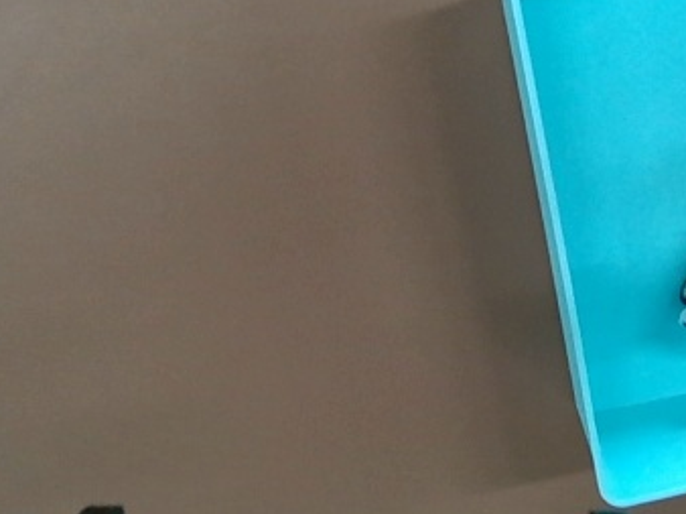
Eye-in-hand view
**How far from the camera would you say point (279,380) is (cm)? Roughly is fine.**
Roughly 55 cm

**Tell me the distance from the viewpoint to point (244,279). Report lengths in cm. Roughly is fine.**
Roughly 54 cm

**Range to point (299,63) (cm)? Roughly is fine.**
Roughly 50 cm

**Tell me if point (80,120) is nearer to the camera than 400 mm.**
No

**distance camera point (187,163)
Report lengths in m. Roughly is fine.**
Roughly 0.52 m

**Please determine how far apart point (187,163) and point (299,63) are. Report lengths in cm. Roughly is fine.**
Roughly 10 cm

